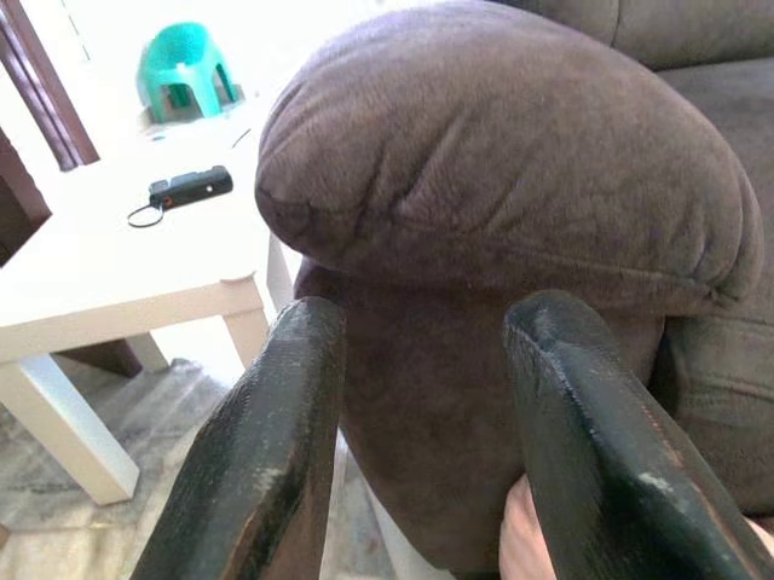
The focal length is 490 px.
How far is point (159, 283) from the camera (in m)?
0.517
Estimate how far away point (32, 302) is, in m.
0.521
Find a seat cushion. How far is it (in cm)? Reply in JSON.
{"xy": [461, 145], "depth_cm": 19.0}
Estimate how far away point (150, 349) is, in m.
0.898
